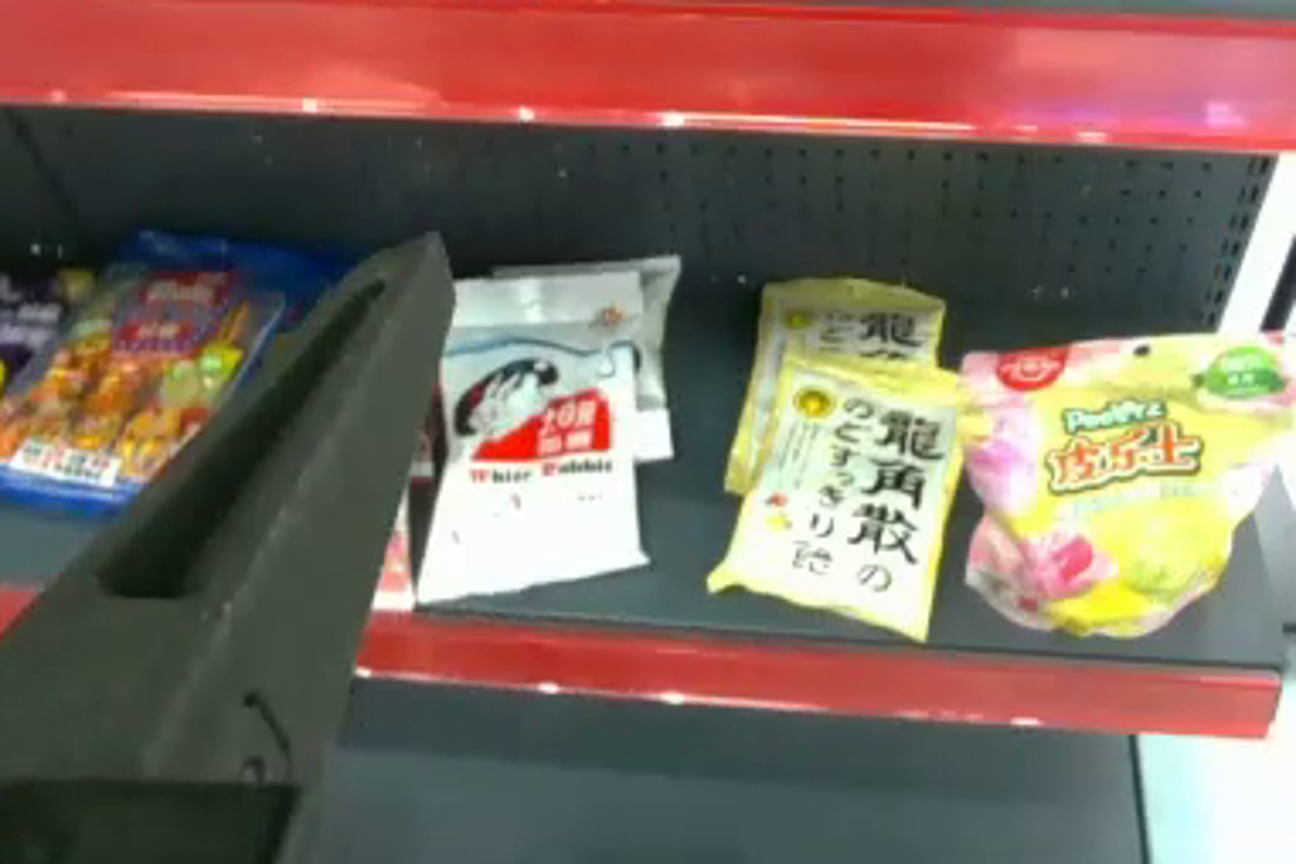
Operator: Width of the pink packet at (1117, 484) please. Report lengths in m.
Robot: 0.152 meters.
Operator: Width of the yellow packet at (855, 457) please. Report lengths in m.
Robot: 0.122 meters.
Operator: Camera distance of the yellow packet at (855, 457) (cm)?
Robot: 70.8 centimeters.
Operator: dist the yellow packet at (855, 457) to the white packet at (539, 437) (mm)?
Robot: 199 millimeters.
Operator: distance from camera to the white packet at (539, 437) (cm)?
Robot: 70.3 centimeters.
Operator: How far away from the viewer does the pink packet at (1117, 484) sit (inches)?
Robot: 22.9 inches.
